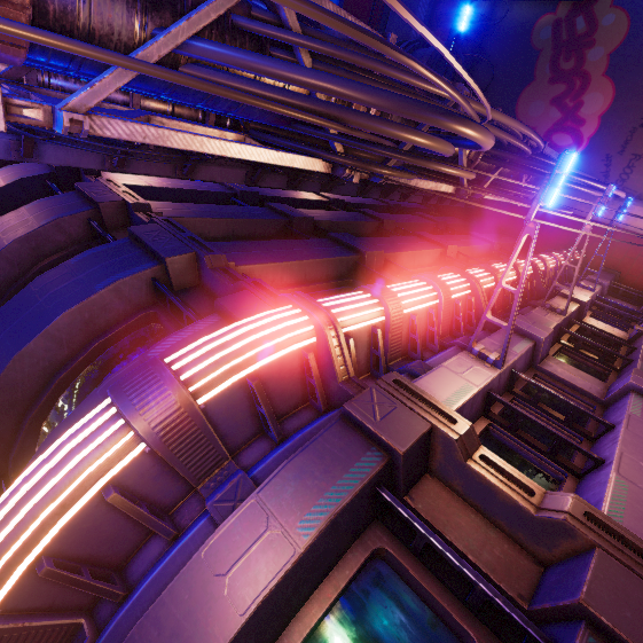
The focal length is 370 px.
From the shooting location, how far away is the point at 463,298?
7.98 m

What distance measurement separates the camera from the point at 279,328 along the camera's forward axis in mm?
4387

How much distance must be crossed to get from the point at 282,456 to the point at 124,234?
20.5 feet

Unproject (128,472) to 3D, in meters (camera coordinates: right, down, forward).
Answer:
(-1.79, 1.41, 3.49)

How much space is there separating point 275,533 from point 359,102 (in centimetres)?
424

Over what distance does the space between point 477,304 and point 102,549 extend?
7674mm

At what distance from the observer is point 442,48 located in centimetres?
229

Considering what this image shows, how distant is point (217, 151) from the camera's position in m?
4.71

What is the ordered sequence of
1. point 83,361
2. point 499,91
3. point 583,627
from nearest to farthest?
point 583,627
point 83,361
point 499,91

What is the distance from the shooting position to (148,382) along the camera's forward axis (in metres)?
3.59

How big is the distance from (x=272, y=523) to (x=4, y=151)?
783 cm

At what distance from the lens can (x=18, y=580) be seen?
10.6 ft

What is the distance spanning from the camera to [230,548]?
3.03 meters

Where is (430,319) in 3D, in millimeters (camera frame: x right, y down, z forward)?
(2073, -46, 6896)

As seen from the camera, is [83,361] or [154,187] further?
[154,187]

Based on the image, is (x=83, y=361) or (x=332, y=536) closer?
(x=332, y=536)

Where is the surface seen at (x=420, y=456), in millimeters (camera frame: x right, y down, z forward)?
(977, 1331, 3614)

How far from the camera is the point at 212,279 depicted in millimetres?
6070

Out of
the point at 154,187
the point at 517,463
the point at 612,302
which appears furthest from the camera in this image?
the point at 612,302

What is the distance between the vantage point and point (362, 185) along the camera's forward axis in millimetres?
13781

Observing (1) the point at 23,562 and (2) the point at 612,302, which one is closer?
(1) the point at 23,562

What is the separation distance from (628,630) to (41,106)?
242 inches

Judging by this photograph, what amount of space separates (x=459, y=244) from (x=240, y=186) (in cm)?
894
